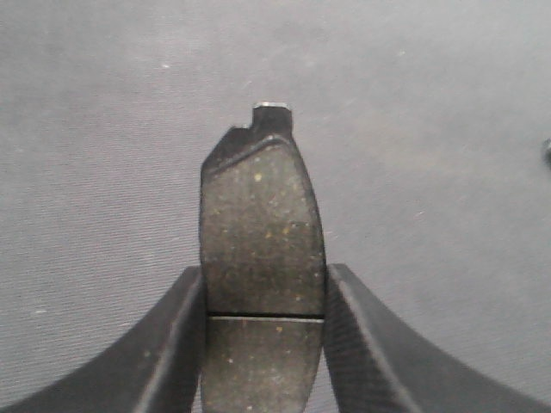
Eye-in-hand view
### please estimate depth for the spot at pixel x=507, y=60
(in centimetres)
54.3 centimetres.

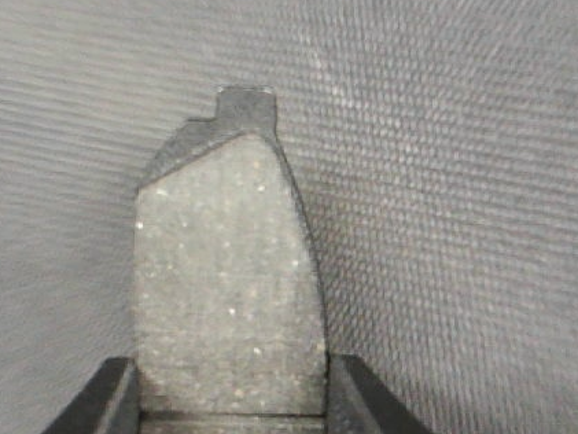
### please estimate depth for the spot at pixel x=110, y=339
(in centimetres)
16.5 centimetres.

